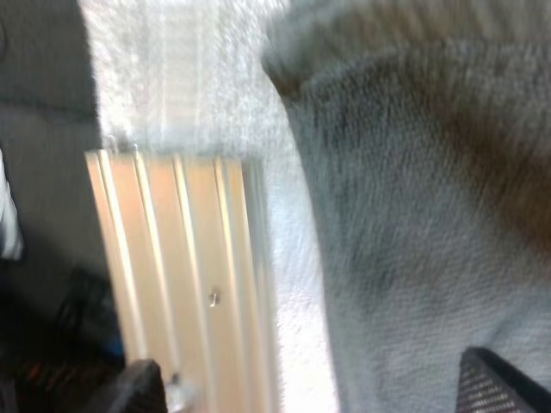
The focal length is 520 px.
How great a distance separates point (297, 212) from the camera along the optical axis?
21.8 centimetres

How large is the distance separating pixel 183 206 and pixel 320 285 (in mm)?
71

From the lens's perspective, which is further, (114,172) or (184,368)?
(184,368)

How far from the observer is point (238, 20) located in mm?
191

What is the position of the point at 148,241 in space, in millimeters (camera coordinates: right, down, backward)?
(-67, 12, -254)

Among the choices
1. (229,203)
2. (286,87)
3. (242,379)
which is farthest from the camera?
(242,379)

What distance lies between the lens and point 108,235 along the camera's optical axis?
0.263 meters

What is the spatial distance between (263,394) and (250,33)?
179 mm

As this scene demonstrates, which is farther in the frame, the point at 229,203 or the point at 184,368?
the point at 184,368

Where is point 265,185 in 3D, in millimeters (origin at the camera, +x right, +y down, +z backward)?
(-9, -13, -218)

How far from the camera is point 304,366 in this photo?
0.849 ft

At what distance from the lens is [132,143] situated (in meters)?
0.235

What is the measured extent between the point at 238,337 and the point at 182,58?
134mm

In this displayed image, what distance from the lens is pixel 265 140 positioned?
20.9 centimetres

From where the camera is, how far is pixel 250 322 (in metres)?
0.255

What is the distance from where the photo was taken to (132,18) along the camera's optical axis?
21.0cm

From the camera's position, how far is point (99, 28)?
0.719 ft

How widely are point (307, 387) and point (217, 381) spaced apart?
1.92 inches

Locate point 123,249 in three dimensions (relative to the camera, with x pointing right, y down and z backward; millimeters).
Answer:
(-82, 17, -264)

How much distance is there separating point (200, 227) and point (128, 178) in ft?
0.133

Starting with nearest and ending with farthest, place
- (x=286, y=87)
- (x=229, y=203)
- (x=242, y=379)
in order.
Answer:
1. (x=286, y=87)
2. (x=229, y=203)
3. (x=242, y=379)

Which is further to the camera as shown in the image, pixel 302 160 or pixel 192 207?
pixel 192 207
